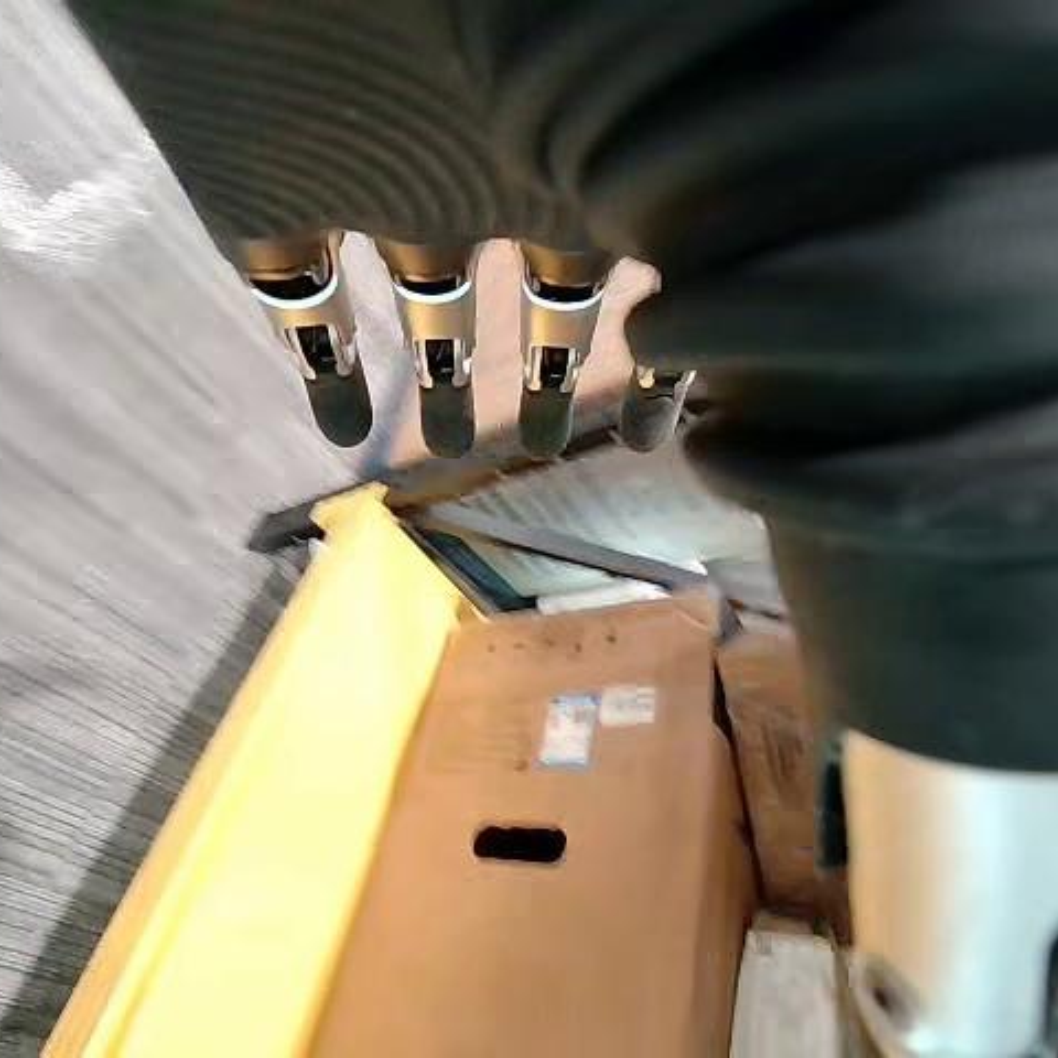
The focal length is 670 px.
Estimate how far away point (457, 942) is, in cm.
46.5
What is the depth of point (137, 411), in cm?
65.1
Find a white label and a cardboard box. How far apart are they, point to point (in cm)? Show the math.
White label: pixel (624, 706), depth ≈ 51.9 cm
Cardboard box: pixel (567, 748), depth ≈ 52.1 cm
Offset in the image plane ≈ 5.5 cm
Depth offset = 52.1 - 51.9 = 0.2 cm
Total distance = √(offset in the image plane² + depth offset²) = √(5.5² + 0.2²) = 5.5 cm
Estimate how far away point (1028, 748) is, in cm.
4.8
